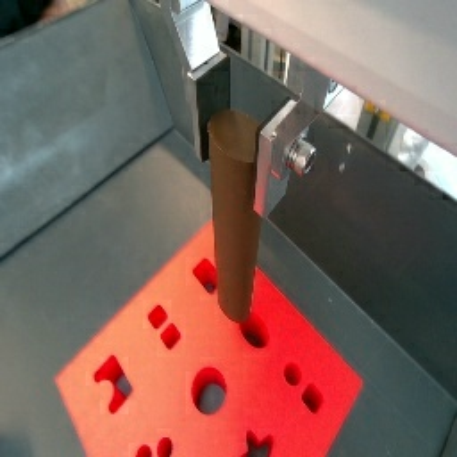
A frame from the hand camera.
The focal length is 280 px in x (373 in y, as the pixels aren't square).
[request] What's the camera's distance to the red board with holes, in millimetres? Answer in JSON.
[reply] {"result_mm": 294}
